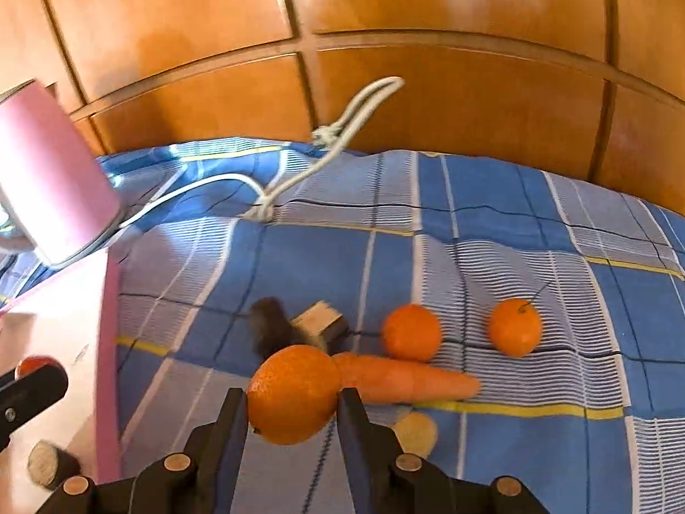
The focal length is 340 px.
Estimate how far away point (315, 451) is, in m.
0.184
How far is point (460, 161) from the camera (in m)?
0.337
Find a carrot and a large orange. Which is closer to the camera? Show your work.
Carrot: at (383, 380), depth ≈ 18.3 cm
Large orange: at (294, 388), depth ≈ 11.2 cm
Comparison: 11.2 < 18.3
Closer: large orange
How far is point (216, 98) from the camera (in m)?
0.390
